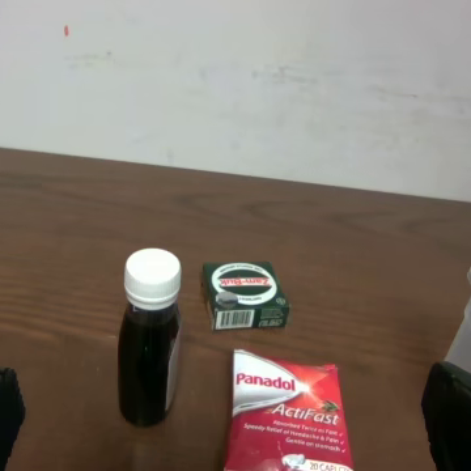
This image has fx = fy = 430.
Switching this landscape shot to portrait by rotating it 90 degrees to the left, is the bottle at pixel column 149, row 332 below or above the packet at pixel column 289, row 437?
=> below
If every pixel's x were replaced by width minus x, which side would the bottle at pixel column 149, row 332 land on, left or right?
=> right
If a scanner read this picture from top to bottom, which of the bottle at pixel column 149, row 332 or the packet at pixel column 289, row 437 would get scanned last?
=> the packet
